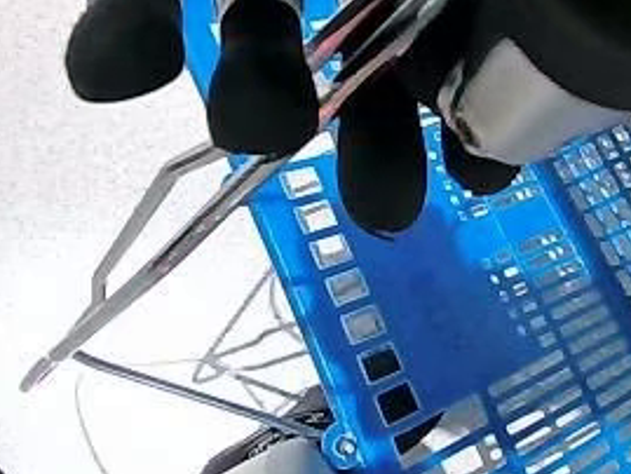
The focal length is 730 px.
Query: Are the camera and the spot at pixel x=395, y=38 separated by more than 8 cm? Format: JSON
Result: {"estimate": true}
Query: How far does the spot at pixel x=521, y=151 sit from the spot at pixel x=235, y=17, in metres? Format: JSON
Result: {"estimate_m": 0.052}
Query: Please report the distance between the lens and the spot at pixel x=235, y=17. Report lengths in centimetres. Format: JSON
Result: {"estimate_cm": 12.1}
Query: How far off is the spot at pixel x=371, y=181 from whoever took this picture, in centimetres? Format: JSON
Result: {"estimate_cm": 12.6}
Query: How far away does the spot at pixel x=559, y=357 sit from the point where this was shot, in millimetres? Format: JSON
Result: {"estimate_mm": 458}
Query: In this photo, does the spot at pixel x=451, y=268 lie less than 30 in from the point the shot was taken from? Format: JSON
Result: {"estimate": true}
